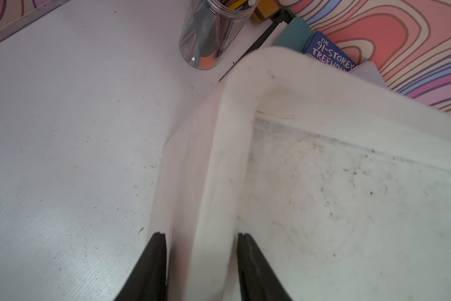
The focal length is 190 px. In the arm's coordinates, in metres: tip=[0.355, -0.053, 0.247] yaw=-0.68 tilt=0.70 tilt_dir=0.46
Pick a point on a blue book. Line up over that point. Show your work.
Blue book: at (320, 49)
Spot straight below the gripper: (208, 245)
Offset right in the image ≈ 0.303 m
Offset up in the image ≈ 0.259 m
Image right, in the arm's axes = (cos(yaw), sin(yaw)) = (cos(-0.68), sin(-0.68)) = (0.778, -0.629)
Image up, in the arm's axes = (-sin(yaw), cos(yaw)) = (0.629, 0.778)
Move = offset right × image right + offset up × image up = 0.303 × (0.778, -0.629) + 0.259 × (0.629, 0.778) = (0.399, 0.011) m
New position = tip + move = (0.355, -0.053) + (0.399, 0.011) = (0.754, -0.042) m
Length of the move = √(0.399² + 0.011²) = 0.399 m
Already lined up (within 0.02 m)? 0.399 ≥ 0.02, so no
